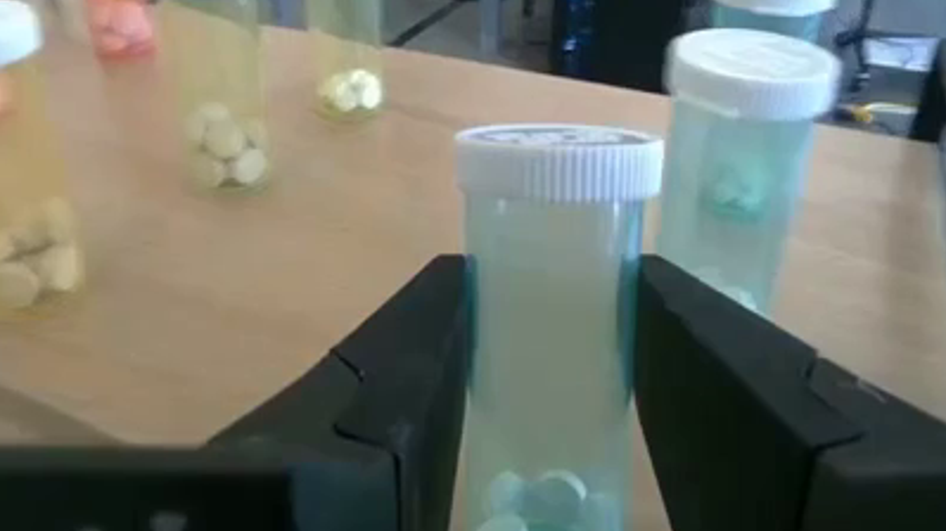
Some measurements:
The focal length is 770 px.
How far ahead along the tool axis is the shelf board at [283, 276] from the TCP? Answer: about 0.057 m
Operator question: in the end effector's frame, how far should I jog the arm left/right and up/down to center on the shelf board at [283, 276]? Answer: left by 0.052 m, down by 0.029 m
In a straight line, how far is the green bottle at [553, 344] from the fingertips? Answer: about 0.013 m
